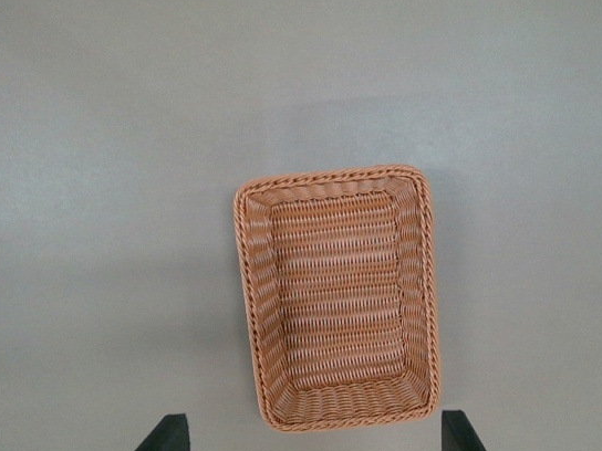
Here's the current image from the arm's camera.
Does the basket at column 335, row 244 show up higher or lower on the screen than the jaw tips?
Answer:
Higher.
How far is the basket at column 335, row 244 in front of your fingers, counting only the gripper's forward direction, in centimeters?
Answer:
44.3
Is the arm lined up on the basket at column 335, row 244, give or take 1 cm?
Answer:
No.
